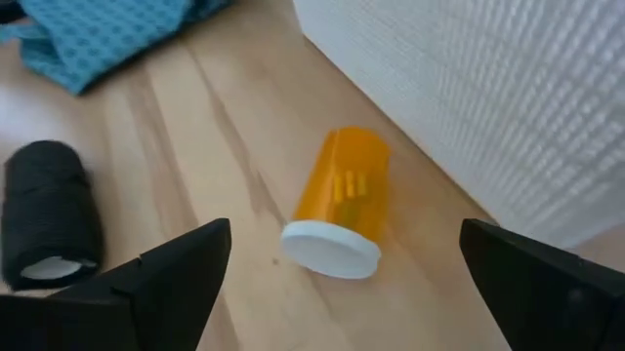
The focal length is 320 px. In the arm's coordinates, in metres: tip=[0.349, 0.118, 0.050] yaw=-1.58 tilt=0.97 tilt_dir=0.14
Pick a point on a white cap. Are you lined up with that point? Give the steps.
White cap: pixel (326, 247)
Where the gripper would land if lowered straight down: (354, 262)
Gap right in the image ≈ -0.011 m
Gap up in the image ≈ 0.006 m
Image right, in the arm's axes = (cos(yaw), sin(yaw)) = (cos(-1.58), sin(-1.58)) = (-0.009, -1.000)
Image up, in the arm's axes = (-sin(yaw), cos(yaw)) = (1.000, -0.009)
Move = gap right × image right + gap up × image up = -0.011 × (-0.009, -1.000) + 0.006 × (1.000, -0.009) = (0.006, 0.011) m
Goal = tip + move = (0.349, 0.118) + (0.006, 0.011) = (0.355, 0.129) m
Distance to move = √(0.006² + 0.011²) = 0.013 m
Lined up (within 0.02 m)? 0.013 < 0.02, so yes
